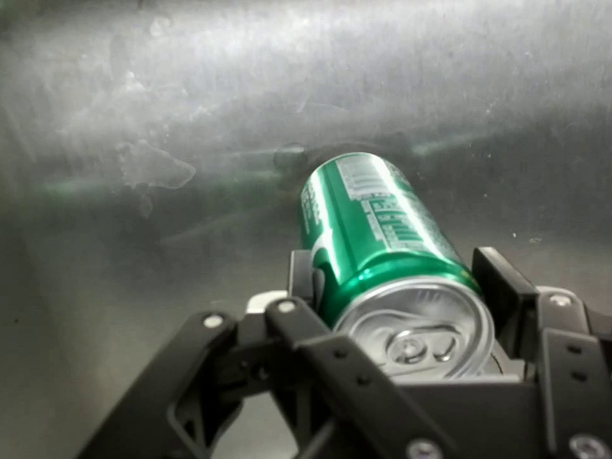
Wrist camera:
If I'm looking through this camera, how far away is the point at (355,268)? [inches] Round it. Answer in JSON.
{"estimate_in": 6}
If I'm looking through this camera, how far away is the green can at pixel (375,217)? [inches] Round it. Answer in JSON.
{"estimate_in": 7}
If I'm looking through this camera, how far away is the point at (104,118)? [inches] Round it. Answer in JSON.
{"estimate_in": 8}
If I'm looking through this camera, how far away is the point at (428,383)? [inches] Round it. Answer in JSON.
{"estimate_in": 4}
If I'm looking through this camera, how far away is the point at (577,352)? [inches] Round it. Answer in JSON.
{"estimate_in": 4}
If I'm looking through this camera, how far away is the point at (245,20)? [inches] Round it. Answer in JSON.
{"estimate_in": 8}
